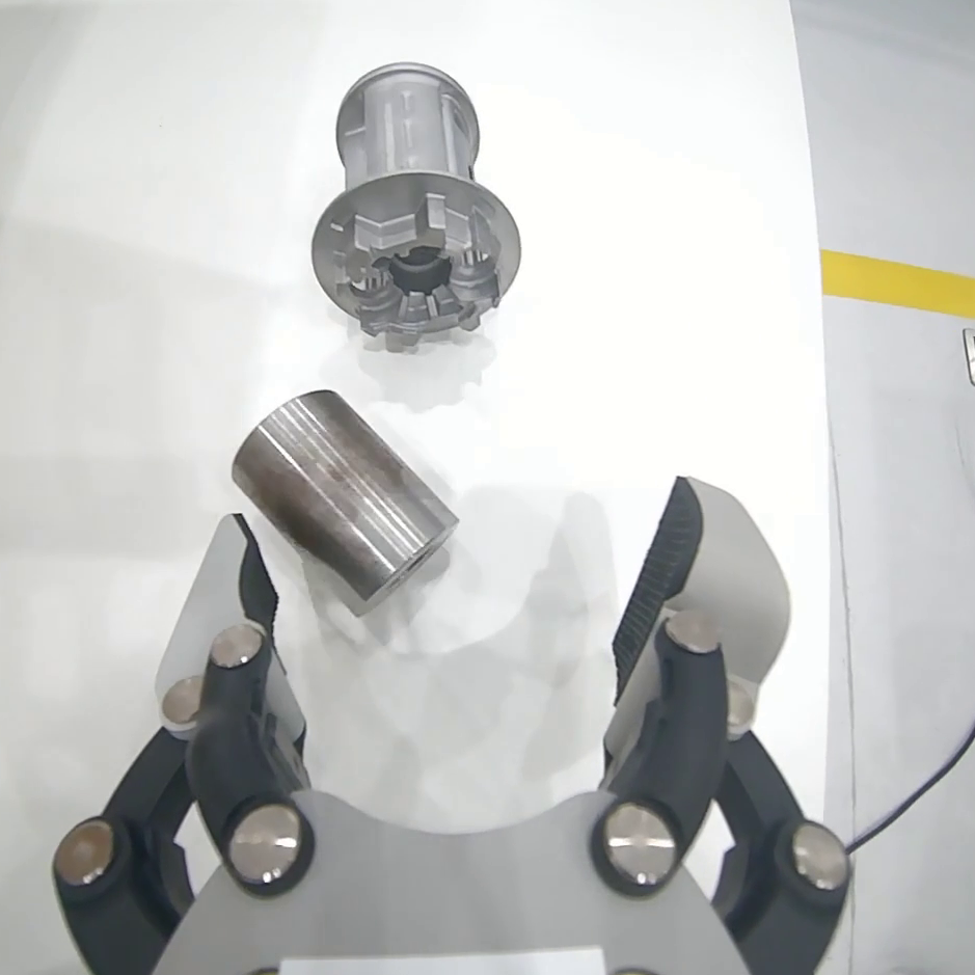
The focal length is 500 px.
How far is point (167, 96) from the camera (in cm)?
18.5
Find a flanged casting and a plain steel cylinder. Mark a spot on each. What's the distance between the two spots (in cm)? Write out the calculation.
Flanged casting: at (413, 243), depth ≈ 12.7 cm
Plain steel cylinder: at (343, 532), depth ≈ 12.4 cm
Offset across the image ≈ 7.6 cm
Depth offset = 12.7 - 12.4 = 0.3 cm
Distance = √(offset across the image² + depth offset²) = √(7.6² + 0.3²) = 7.6 cm
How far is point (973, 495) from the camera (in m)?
0.83
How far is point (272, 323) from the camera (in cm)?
16.9
